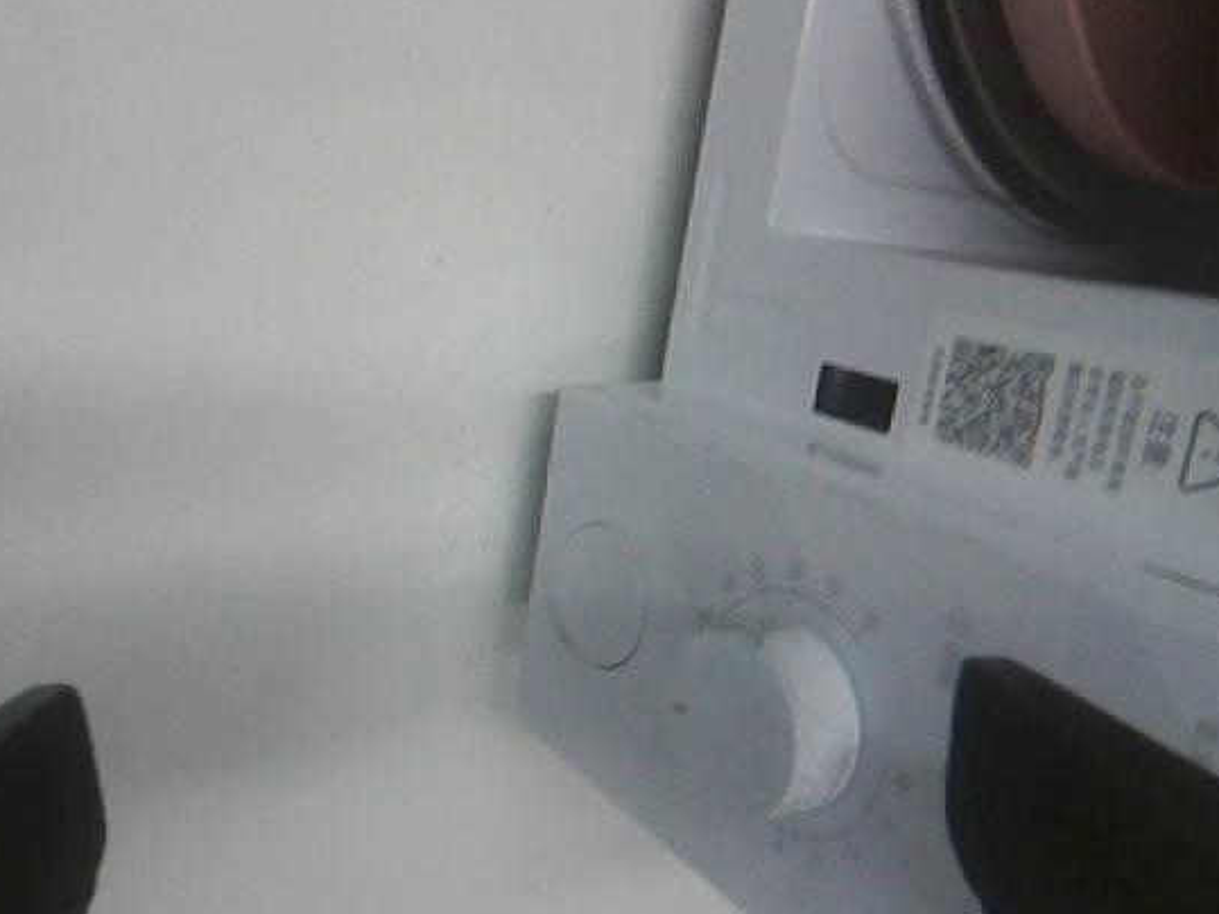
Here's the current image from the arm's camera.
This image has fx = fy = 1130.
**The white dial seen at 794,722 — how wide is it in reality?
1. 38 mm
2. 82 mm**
1. 38 mm

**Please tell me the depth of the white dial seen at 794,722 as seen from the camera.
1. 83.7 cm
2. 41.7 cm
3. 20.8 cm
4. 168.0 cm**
3. 20.8 cm

